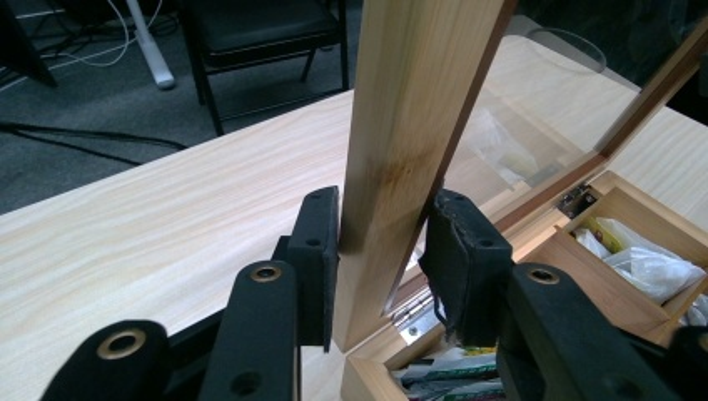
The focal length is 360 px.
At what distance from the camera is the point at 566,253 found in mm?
218

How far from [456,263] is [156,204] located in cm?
29.4

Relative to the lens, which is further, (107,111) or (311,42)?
(107,111)

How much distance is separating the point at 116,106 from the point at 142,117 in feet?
0.447

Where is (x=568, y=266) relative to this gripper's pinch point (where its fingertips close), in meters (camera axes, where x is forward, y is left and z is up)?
(0.105, -0.121, -0.033)

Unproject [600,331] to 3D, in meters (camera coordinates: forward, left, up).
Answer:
(0.056, -0.038, -0.020)

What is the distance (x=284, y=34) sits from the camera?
38.00 inches

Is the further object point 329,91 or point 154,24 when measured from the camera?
point 154,24

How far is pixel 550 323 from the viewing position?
57mm

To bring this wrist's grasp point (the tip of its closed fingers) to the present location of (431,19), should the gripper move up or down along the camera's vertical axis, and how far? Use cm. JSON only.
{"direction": "up", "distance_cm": 3.7}

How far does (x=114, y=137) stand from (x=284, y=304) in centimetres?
146.7

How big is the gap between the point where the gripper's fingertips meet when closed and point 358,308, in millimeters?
39

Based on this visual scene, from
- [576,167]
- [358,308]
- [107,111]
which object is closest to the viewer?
[358,308]

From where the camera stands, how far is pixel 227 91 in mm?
1454

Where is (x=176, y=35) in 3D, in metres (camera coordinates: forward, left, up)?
(1.719, 0.849, 0.786)

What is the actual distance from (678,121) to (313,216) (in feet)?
1.732

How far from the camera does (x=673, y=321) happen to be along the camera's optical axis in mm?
183

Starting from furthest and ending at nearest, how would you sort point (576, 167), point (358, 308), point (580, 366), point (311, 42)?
point (311, 42)
point (576, 167)
point (358, 308)
point (580, 366)

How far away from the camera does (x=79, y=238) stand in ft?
0.917

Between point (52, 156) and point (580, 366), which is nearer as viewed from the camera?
point (580, 366)

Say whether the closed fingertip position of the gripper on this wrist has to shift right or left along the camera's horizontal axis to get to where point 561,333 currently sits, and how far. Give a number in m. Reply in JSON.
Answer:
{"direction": "right", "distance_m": 0.022}

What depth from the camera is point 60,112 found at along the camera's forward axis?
51.98 inches

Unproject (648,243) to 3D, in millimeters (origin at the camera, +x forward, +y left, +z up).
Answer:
(231, -190, -27)

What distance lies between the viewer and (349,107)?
0.410 meters

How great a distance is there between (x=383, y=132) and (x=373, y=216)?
0.021 meters

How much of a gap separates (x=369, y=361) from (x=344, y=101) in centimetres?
31.9

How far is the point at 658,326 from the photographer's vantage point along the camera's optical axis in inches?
7.32
